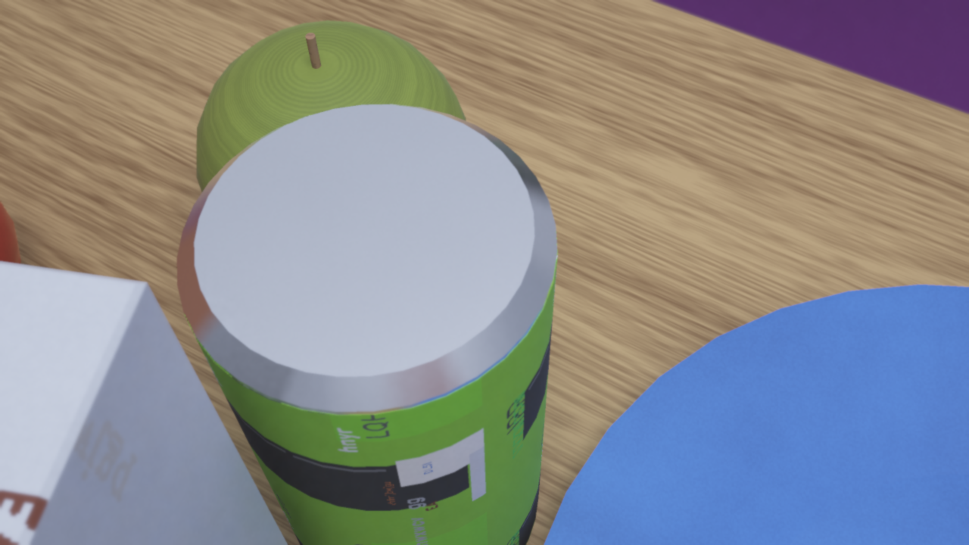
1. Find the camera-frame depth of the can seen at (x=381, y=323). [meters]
0.156
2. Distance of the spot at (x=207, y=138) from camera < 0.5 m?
Yes
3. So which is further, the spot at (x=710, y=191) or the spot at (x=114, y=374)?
spot at (x=710, y=191)
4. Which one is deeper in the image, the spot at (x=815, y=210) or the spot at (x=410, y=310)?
spot at (x=815, y=210)
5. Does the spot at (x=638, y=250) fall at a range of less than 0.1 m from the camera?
No
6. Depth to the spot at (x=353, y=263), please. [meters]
0.162
